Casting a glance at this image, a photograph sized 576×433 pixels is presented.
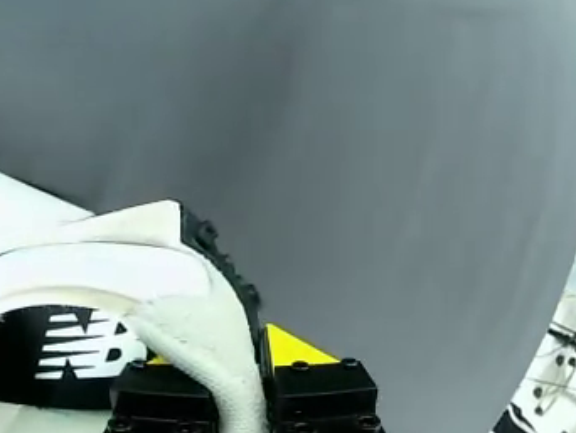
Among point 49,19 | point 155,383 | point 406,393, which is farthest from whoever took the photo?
point 406,393

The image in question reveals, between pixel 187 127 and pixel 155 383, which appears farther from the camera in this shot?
pixel 187 127

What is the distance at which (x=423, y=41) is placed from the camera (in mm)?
359

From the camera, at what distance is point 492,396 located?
18.11 inches

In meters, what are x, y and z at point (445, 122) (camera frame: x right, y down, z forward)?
(0.185, -0.105, 0.375)

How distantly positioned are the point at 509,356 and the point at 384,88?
445 mm

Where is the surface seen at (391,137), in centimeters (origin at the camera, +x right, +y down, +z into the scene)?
(11.2, -8.3, 36.4)

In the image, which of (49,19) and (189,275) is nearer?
(189,275)

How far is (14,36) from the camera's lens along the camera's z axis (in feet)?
0.883

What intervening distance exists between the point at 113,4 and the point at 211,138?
18.4 cm

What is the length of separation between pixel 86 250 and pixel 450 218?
391mm

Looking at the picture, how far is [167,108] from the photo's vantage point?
0.317 meters

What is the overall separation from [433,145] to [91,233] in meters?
0.360

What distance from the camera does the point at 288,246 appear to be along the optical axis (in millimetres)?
357

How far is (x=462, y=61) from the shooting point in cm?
37.1

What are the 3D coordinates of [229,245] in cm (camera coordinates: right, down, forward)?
(-5.7, 2.8, 34.6)

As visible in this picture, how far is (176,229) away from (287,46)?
0.269 m

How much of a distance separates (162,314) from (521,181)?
48.3 centimetres

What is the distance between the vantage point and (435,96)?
1.211ft

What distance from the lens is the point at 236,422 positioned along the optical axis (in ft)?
0.269

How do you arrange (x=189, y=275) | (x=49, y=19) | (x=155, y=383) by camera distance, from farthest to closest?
(x=49, y=19) > (x=189, y=275) > (x=155, y=383)

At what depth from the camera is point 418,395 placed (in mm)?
422
